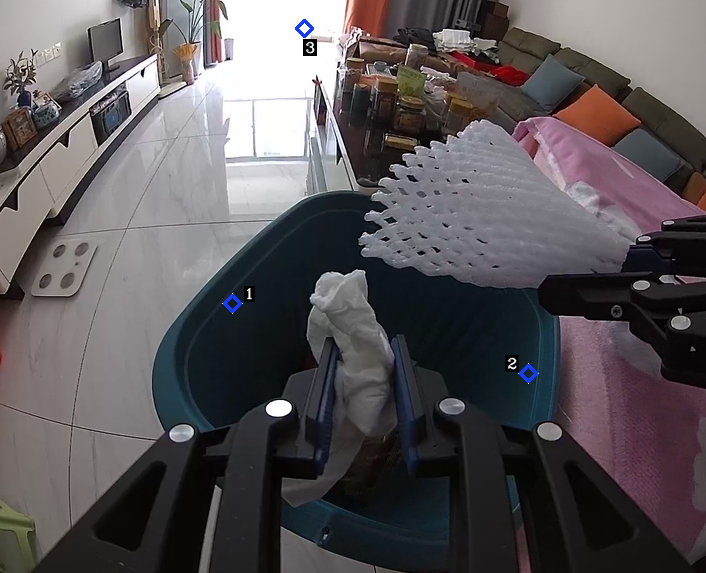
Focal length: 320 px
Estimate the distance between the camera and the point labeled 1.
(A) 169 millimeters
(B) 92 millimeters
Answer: A
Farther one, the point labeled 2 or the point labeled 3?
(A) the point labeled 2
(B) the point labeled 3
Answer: B
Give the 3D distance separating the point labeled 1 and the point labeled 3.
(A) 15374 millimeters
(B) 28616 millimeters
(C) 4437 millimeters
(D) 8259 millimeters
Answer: C
